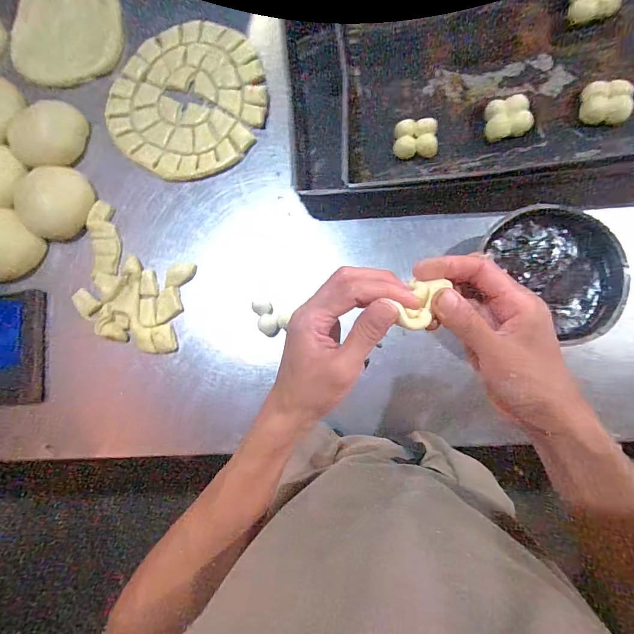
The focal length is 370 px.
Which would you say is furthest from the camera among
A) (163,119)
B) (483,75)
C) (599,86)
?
(163,119)

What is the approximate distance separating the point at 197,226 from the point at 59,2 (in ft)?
1.693

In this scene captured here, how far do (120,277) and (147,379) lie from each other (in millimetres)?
183

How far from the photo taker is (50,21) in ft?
2.266

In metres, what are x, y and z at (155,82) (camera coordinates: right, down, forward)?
(-0.294, -0.425, 0.672)

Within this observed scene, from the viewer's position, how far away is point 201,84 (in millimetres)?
663

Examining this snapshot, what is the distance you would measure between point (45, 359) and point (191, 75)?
1.827 feet

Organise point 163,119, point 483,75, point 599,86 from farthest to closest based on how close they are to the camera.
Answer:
point 163,119, point 483,75, point 599,86

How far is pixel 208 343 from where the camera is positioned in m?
0.618

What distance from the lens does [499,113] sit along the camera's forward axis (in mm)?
562

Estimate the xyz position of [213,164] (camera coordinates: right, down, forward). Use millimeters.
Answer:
(-182, -268, 650)

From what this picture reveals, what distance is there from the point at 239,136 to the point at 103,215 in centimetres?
27.2

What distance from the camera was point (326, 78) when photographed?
578 millimetres

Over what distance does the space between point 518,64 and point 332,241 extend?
405 millimetres

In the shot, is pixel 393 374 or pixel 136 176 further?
pixel 136 176

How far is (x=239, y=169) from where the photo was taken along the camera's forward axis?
0.650 meters

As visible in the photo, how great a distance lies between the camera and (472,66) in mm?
605

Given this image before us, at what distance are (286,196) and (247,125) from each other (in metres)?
0.146

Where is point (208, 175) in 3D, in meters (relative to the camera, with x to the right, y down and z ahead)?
(-0.191, -0.248, 0.649)

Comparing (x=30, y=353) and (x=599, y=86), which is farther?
(x=30, y=353)

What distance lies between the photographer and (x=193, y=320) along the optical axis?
627 millimetres

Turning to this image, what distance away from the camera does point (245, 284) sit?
0.631 metres
